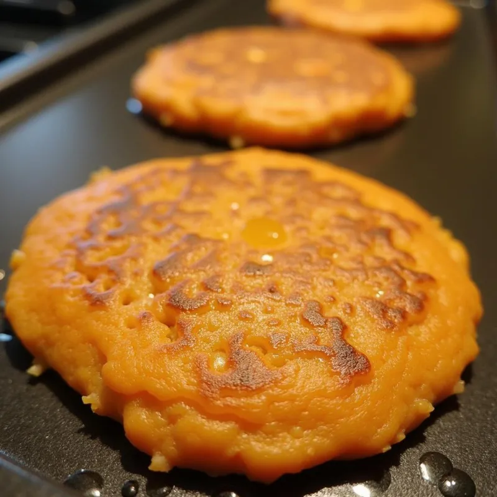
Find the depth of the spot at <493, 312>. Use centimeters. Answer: roughly 20.9 cm
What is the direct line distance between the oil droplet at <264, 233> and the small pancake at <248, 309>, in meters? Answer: roughly 0.029 m
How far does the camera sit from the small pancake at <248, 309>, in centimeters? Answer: roughly 18.0 cm
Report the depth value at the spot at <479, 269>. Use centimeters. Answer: roughly 22.2 cm
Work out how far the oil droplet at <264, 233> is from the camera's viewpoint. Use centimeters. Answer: roughly 20.4 cm
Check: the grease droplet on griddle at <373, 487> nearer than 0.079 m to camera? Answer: no
